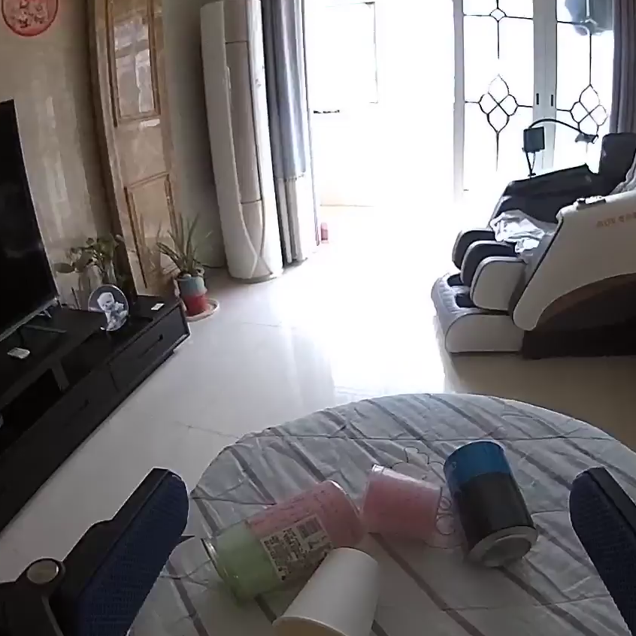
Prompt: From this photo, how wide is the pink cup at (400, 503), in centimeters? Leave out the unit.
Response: 6.6

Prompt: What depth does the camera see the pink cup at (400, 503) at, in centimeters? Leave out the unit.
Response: 38.9

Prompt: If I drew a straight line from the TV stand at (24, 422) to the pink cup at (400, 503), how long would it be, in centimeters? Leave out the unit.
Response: 148.7

